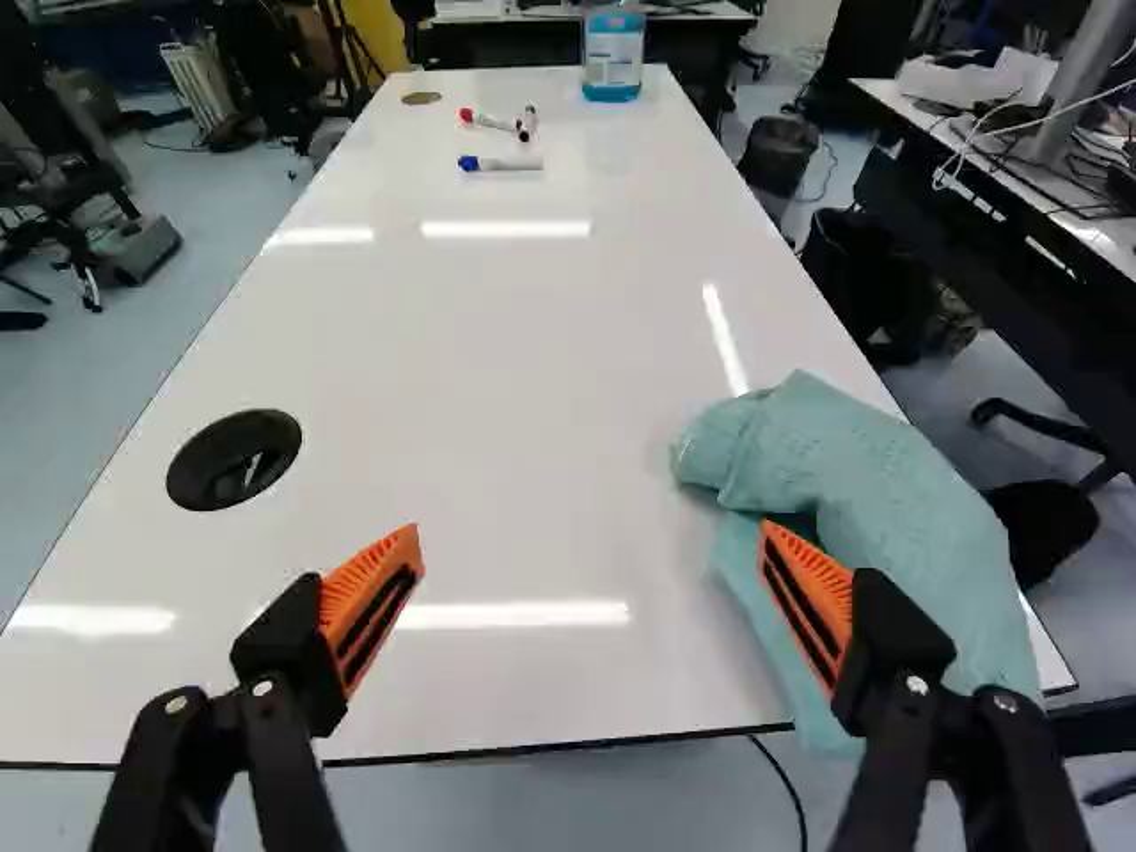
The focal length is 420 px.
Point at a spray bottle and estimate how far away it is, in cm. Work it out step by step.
Position in the image: (613, 54)
Endpoints: (583, 55), (643, 55)
Size in the image = 643 - 583 = 60 px
Actual size ≈ 10.5 cm
Depth = focal length * actual size / size in the image = 420 * 10.5 / 60 = 73.5 cm
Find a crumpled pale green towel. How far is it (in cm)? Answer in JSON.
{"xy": [872, 508], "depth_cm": 22.0}
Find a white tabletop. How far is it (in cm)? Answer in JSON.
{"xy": [496, 354], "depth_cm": 36.9}
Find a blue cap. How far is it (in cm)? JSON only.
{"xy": [469, 162], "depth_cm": 59.6}
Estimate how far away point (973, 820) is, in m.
0.092
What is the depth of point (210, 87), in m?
2.525
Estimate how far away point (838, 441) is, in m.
0.251
